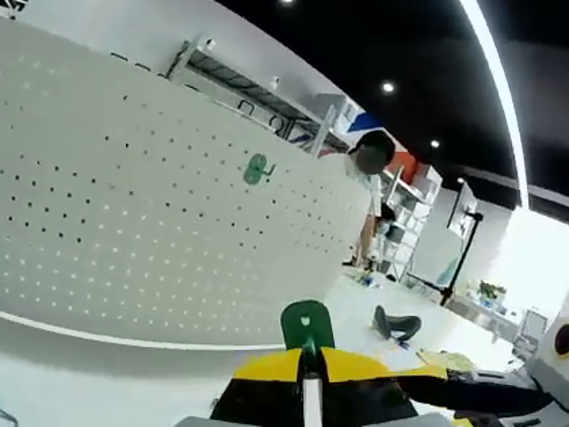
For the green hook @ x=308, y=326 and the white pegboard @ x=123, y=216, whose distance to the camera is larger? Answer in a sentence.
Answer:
Of the green hook @ x=308, y=326 and the white pegboard @ x=123, y=216, the one sitting further away is the white pegboard.
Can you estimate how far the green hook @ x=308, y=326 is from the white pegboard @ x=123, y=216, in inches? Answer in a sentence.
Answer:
From the white pegboard @ x=123, y=216 to the green hook @ x=308, y=326 it is 11.2 inches.
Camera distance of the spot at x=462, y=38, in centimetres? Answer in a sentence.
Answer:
The distance from the camera to the spot at x=462, y=38 is 182.1 centimetres.
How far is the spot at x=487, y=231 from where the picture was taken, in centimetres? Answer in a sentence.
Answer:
The estimated depth of the spot at x=487, y=231 from the camera is 461.3 centimetres.
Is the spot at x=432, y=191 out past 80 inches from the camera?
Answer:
Yep
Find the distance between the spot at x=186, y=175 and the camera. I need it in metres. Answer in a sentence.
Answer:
The spot at x=186, y=175 sits 0.349 metres from the camera.
